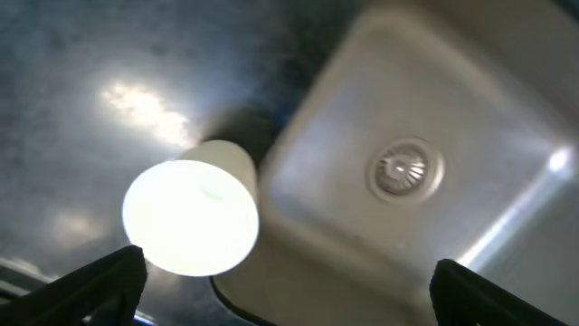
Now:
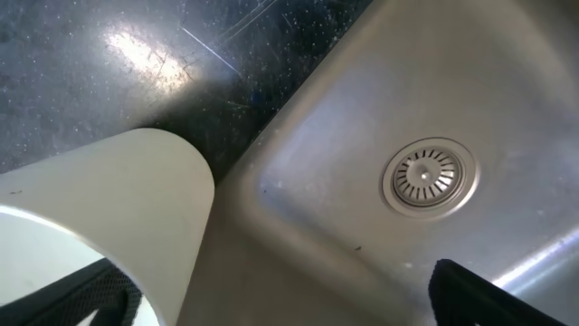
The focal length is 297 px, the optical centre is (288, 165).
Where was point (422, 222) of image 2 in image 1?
[405, 206]
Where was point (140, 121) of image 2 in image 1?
[206, 136]
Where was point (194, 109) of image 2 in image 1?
[239, 125]
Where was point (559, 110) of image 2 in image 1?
[488, 106]
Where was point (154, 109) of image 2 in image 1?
[214, 127]
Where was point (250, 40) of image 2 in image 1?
[269, 82]
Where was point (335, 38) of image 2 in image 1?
[317, 76]
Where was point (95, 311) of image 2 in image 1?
on the gripper
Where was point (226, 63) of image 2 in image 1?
[256, 96]
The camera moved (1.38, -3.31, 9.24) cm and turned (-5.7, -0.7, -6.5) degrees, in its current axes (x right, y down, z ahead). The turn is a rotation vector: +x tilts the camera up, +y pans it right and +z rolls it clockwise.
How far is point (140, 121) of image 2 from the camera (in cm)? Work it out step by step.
In image 1: (206, 136)
Lens distortion: small
Without the rotation = (206, 136) rotated by (5.7, 0.7, 6.5) degrees = (214, 97)
Shift in x = 214 - 140 = 74 px
Pixels from centre = 214 - 288 = -74 px
Depth = (focal length * move right - pixels from centre * move ahead) / shift = (297 * 1.38 - (-74) * 9.24) / 74 = (409.86 - (-683.76)) / 74 = 1093.62 / 74 = 14.8 cm
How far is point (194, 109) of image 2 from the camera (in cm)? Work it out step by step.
In image 1: (239, 125)
Lens distortion: small
Without the rotation = (239, 125) rotated by (5.7, 0.7, 6.5) degrees = (248, 89)
Shift in x = 248 - 194 = 54 px
Pixels from centre = 248 - 288 = -40 px
Depth = (focal length * move right - pixels from centre * move ahead) / shift = (297 * 1.38 - (-40) * 9.24) / 54 = (409.86 - (-369.6)) / 54 = 779.46 / 54 = 14.4 cm
